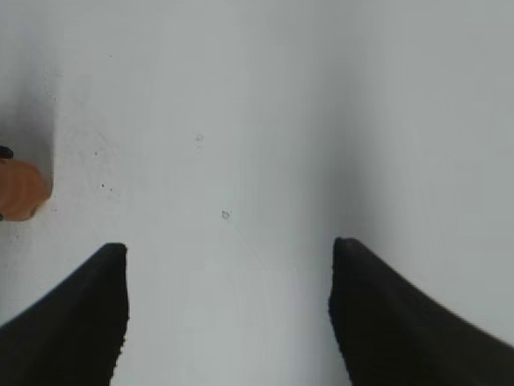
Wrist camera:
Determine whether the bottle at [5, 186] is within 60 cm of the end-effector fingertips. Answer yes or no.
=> yes
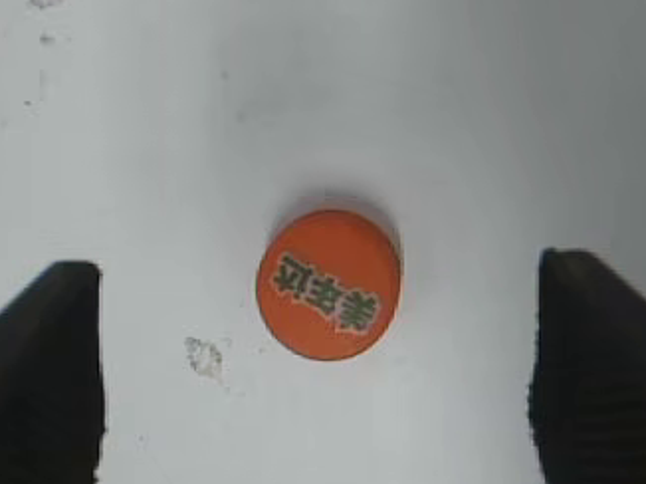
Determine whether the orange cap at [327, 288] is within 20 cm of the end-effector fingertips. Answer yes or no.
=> yes
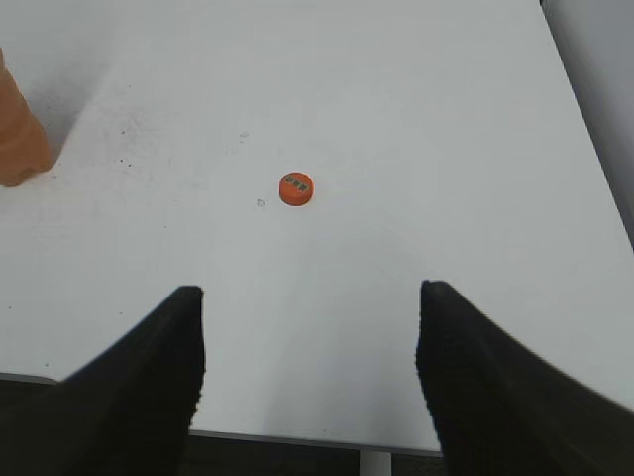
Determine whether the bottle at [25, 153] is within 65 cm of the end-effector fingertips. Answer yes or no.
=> yes
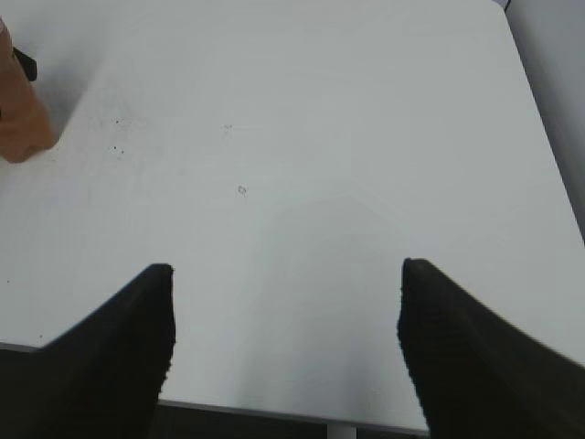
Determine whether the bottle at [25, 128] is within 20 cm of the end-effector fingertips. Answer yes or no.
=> no
